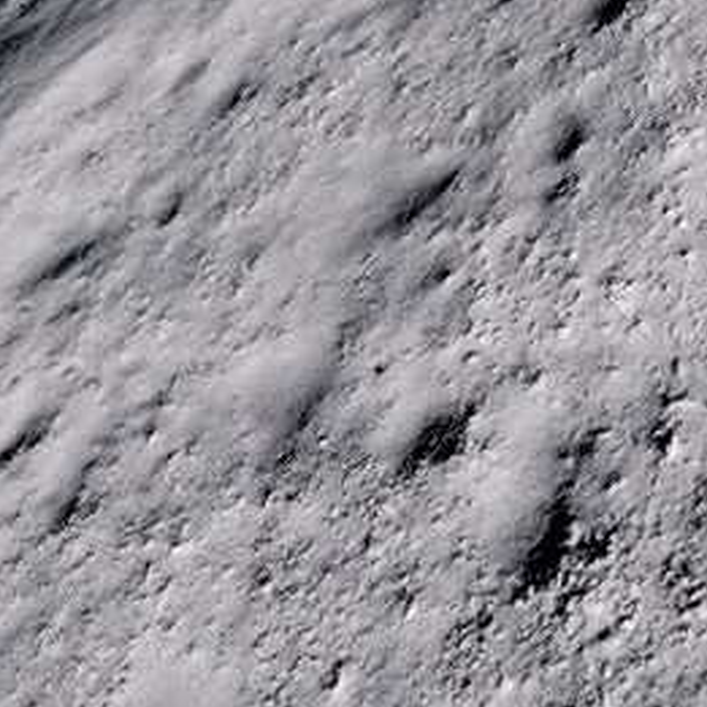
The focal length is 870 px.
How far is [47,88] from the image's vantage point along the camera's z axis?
11147mm

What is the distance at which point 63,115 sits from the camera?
10.6 m

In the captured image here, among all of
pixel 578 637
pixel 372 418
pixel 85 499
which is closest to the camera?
pixel 578 637

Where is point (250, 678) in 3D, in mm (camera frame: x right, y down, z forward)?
(-585, 1929, 5718)

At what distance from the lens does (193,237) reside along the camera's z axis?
812 centimetres

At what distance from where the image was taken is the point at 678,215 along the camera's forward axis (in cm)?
528

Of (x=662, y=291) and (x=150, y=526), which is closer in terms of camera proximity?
(x=662, y=291)

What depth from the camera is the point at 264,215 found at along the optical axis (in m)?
7.68

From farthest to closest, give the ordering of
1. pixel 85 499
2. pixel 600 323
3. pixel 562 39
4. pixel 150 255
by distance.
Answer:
1. pixel 150 255
2. pixel 85 499
3. pixel 562 39
4. pixel 600 323

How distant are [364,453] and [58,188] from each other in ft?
18.8

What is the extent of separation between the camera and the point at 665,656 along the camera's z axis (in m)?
4.37

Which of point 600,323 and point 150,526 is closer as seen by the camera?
point 600,323

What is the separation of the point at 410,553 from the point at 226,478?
5.62 feet

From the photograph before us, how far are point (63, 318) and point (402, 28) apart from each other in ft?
14.0

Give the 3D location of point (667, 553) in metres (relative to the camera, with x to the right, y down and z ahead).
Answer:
(1.66, 1.02, 4.56)

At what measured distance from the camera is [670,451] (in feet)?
15.6

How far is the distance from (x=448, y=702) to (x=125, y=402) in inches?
153

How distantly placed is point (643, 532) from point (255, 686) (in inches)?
101

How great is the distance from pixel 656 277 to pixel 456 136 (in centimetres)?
225

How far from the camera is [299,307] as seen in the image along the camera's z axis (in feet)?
22.7

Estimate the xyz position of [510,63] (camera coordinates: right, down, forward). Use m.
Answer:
(1.29, -2.38, 6.73)

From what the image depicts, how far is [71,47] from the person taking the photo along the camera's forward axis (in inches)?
453

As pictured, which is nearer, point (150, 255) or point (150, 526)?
point (150, 526)
